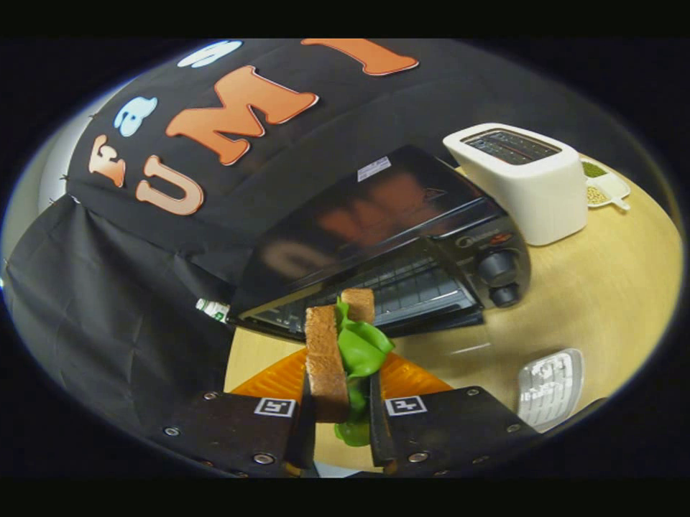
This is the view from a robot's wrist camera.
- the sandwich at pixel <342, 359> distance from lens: 10.6 cm
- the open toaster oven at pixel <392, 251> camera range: 16.4 cm
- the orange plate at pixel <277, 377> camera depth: 9.7 cm
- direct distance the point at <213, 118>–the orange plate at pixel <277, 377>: 69.3 cm
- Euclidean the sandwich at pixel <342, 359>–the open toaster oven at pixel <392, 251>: 9.2 cm
